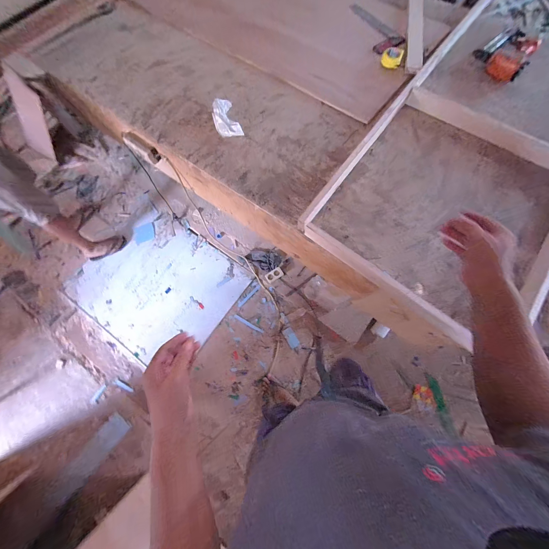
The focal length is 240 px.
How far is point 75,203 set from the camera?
160.6cm

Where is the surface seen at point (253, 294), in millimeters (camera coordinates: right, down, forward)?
(-126, 121, 1433)

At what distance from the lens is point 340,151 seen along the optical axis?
0.765 m

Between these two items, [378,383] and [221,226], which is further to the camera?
[221,226]

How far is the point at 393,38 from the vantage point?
2.703 ft

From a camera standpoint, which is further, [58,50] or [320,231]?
[58,50]

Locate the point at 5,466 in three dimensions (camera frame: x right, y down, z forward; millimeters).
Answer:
(-1232, 879, 1079)

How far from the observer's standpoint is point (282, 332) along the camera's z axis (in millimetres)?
1396

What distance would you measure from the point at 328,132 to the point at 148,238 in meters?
1.304

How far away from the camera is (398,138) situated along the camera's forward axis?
773 millimetres

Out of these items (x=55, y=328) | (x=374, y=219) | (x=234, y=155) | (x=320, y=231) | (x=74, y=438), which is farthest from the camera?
(x=55, y=328)

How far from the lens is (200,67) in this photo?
0.882 m

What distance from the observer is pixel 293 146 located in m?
0.768

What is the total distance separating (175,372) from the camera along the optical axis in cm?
38.0

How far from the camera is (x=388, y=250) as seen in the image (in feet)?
2.152

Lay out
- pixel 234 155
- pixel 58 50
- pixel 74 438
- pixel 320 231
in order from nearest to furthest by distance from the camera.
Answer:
pixel 320 231, pixel 234 155, pixel 58 50, pixel 74 438

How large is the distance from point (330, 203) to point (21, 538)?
1.988m

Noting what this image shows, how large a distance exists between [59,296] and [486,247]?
6.479ft

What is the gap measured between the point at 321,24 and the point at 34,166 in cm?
221.0

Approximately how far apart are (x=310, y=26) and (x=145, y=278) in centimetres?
152.7

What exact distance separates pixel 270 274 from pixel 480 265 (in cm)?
108.1

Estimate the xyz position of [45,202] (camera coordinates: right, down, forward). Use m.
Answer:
(-1.145, -0.360, 1.179)

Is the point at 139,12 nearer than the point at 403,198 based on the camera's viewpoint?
No
